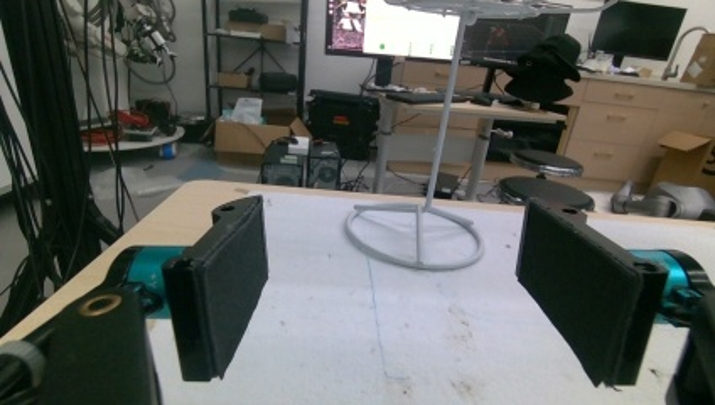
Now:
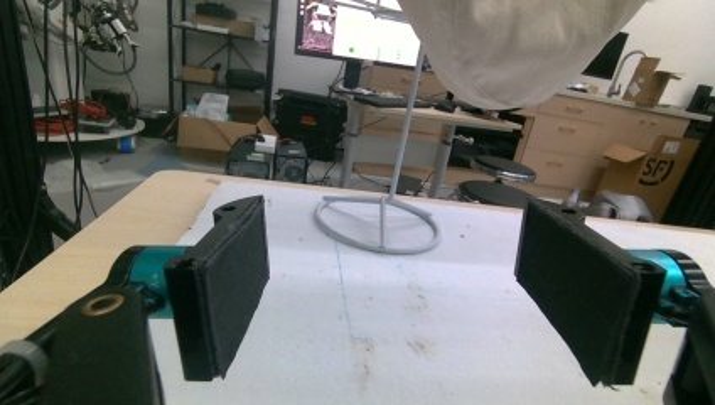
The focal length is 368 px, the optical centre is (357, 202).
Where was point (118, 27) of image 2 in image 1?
[158, 39]
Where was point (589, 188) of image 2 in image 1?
[643, 180]
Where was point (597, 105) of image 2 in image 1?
[651, 89]
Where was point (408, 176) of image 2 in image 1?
[445, 173]
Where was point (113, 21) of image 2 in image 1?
[153, 33]
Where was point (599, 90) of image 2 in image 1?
[653, 73]
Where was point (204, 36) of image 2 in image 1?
[238, 42]
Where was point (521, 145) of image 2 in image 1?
[565, 137]
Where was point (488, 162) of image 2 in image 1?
[529, 157]
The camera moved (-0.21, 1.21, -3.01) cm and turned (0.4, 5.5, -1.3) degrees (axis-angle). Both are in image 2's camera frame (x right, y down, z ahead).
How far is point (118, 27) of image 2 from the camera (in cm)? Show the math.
Same point in image 1: (158, 39)
Lens distortion: small
With the camera's turn undone = (158, 39) rotated by (-0.4, -5.5, 1.3) degrees = (114, 27)
Parallax in x = 114 - 118 = -4 px, too small to triangulate
Depth by eye ~ 234.3 cm
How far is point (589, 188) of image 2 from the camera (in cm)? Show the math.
Same point in image 1: (643, 180)
Lens distortion: small
With the camera's turn undone = (643, 180) rotated by (-0.4, -5.5, 1.3) degrees = (590, 190)
Parallax in y = 190 - 188 = 2 px, too small to triangulate
Depth by eye ~ 310.7 cm
